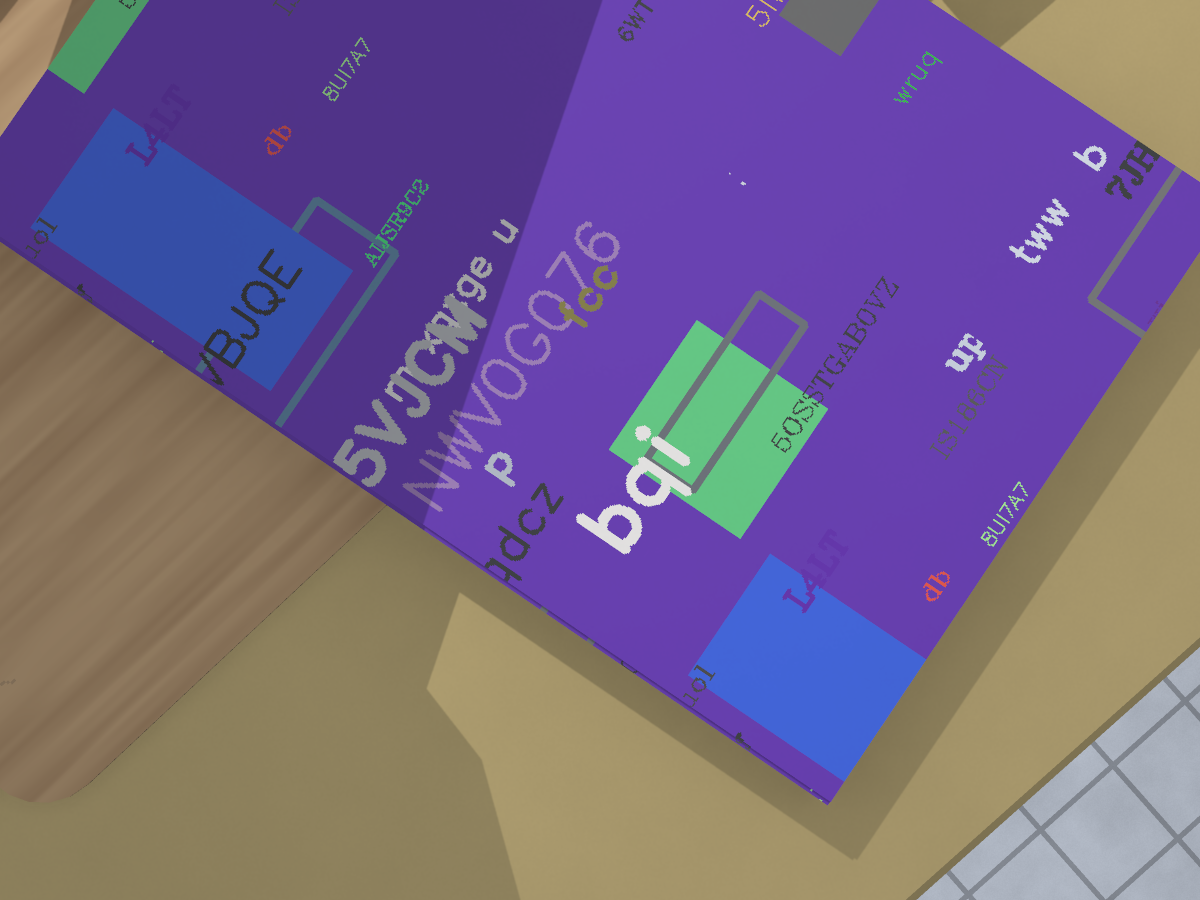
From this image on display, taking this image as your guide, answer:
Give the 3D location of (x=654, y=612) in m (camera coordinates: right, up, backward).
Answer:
(0.012, -0.035, -0.497)

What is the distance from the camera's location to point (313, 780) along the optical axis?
20.24 inches

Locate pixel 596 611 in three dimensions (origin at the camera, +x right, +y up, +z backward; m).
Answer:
(-0.001, -0.035, -0.497)

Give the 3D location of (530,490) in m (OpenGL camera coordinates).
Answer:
(-0.015, -0.009, -0.498)

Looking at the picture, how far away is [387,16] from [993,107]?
133 millimetres

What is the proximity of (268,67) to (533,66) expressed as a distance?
5.7 centimetres

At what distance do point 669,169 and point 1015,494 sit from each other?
10.2 cm

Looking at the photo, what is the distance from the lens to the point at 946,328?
1.638 feet

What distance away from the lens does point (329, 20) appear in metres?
0.502

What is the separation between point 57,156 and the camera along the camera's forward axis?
1.644 ft

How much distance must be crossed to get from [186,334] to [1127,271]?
20.3cm

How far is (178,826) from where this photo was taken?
51.4 centimetres

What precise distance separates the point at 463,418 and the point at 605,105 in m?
0.074

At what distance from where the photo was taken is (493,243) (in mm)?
500

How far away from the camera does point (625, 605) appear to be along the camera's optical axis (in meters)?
0.497

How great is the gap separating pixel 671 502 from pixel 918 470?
0.054 meters

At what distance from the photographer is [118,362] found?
517 millimetres

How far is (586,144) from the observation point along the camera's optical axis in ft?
1.644
